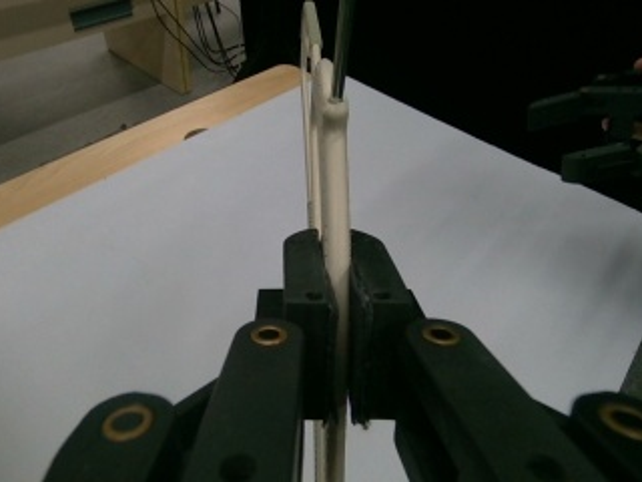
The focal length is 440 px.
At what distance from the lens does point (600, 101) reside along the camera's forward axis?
1.204 ft

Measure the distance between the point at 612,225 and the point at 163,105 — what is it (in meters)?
1.599

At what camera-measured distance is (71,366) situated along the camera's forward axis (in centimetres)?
31.7

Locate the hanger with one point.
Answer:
(332, 181)

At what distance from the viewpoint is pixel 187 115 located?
595 millimetres

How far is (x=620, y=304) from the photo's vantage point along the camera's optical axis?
0.421 m

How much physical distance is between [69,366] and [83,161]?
0.288 meters

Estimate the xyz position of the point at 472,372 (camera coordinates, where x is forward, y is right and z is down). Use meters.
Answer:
(0.063, 0.021, 0.019)

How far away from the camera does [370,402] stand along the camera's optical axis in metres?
0.081

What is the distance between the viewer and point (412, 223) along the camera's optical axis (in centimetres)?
46.7

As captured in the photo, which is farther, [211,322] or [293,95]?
[293,95]

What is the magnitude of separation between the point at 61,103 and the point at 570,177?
1824mm

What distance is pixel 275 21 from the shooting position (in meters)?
1.413

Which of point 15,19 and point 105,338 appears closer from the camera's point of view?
point 105,338

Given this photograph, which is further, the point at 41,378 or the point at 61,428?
the point at 41,378

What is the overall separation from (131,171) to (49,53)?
1.906 metres

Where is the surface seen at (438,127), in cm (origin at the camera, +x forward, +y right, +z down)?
(60.0, 15.6, -15.3)

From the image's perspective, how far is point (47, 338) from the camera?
1.081 feet
